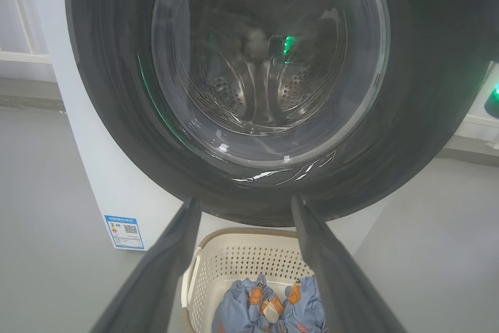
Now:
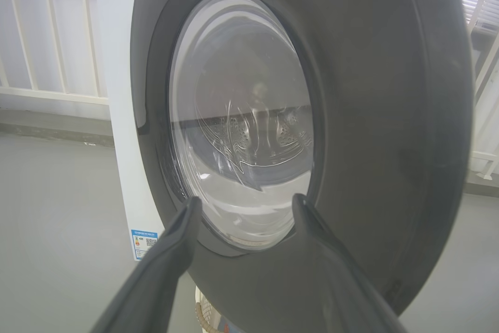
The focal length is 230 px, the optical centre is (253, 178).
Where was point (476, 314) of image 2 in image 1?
[491, 297]
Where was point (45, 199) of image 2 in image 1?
[13, 177]
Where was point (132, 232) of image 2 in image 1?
[106, 217]
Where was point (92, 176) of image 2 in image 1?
[66, 150]
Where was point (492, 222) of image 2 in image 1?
out of view
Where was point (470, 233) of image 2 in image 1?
[481, 207]
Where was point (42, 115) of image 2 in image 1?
[10, 81]
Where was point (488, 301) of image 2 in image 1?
out of view
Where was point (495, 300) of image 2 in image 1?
out of view
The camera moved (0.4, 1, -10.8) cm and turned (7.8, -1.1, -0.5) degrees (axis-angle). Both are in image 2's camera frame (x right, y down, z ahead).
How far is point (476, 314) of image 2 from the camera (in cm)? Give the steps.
In image 1: (491, 297)
Lens distortion: too large to triangulate
Estimated depth: about 64.6 cm
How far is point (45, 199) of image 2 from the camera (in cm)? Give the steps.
In image 1: (13, 177)
Lens distortion: too large to triangulate
Estimated depth: about 84.9 cm
